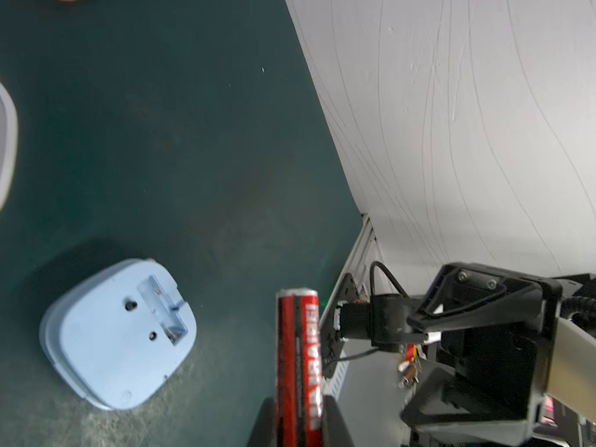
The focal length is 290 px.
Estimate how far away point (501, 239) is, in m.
0.662
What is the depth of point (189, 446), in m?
0.279
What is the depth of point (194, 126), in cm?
32.1
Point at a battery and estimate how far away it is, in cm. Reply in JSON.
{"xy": [297, 302], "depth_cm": 9.5}
